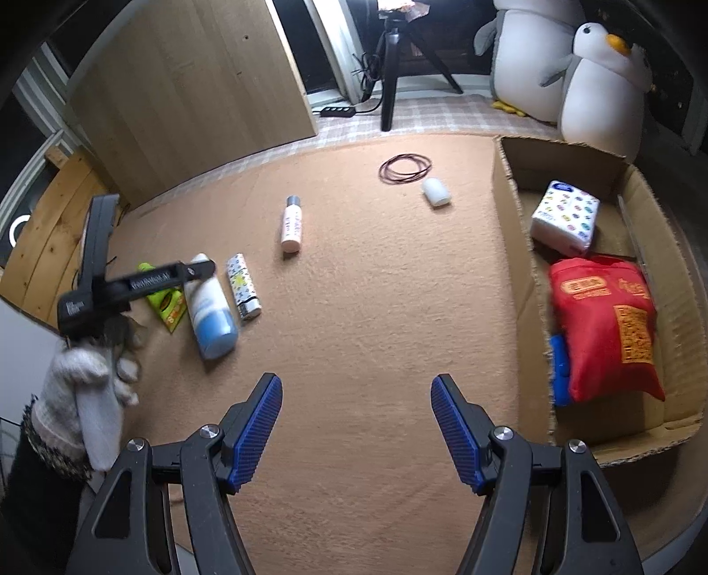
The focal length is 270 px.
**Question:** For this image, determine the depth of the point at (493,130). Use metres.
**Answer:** Looks like 0.282 metres.

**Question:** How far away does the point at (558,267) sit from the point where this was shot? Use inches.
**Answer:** 6.2 inches, roughly.

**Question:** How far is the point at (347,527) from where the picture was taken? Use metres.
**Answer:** The camera is 0.154 metres from the point at (347,527).

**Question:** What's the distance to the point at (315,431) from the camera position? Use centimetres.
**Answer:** Close to 19.2 centimetres.

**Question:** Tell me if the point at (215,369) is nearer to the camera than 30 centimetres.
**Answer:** Yep.

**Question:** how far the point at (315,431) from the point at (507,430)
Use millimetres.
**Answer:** 153 millimetres

